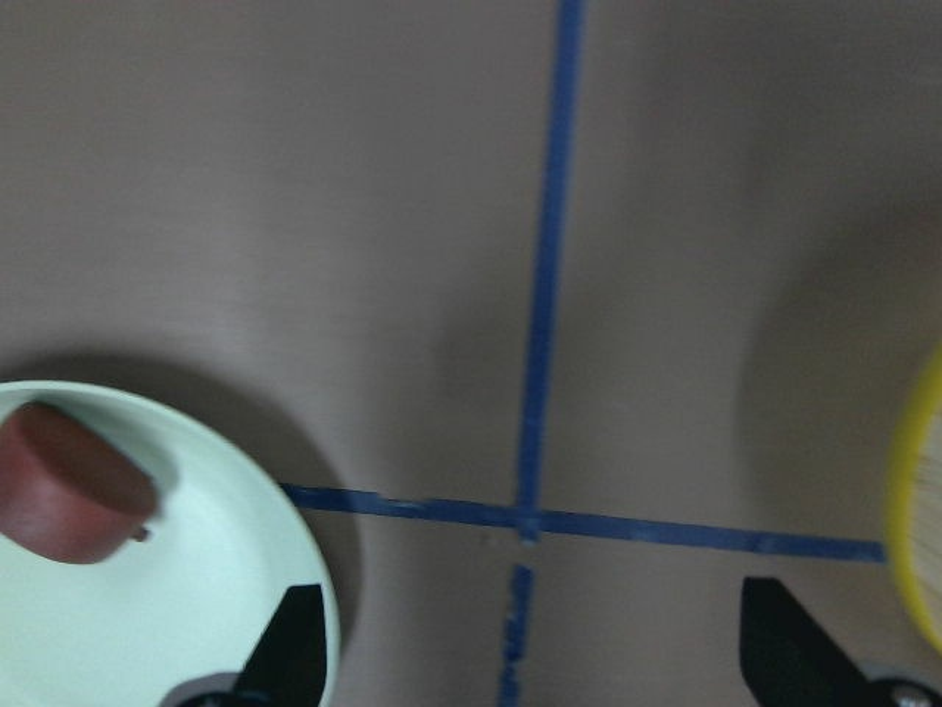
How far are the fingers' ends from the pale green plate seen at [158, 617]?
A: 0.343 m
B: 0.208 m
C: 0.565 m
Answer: B
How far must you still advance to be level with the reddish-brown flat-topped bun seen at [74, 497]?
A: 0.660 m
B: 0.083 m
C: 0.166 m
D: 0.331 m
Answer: B
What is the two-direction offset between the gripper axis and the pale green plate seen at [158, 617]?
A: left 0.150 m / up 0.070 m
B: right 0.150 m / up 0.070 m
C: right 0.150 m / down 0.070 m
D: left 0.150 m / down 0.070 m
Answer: D
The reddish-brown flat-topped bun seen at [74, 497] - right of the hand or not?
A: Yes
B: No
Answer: B
